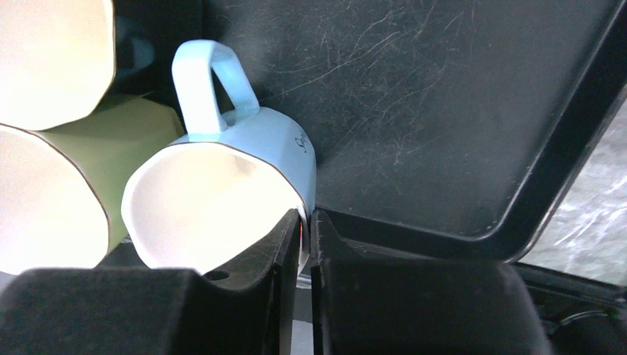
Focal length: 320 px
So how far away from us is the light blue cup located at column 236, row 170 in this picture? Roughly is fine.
20 cm
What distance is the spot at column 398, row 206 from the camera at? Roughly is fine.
26 cm
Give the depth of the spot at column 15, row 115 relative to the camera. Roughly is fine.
13 cm
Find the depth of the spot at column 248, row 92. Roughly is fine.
18 cm
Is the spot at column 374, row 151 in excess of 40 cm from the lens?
No
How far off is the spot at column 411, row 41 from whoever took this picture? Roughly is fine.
21 cm
